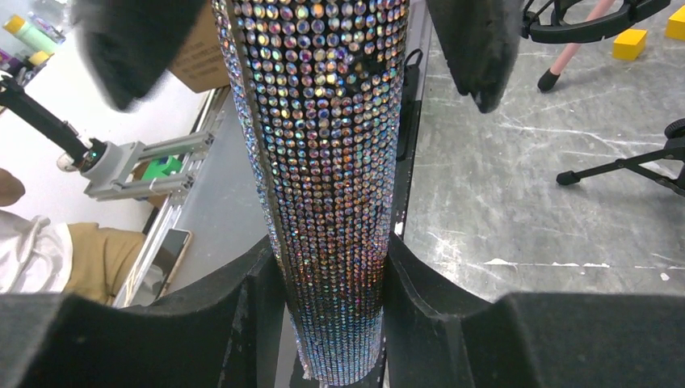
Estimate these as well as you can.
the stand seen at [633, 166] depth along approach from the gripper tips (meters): 0.151
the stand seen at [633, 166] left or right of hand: right
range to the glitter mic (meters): 0.060
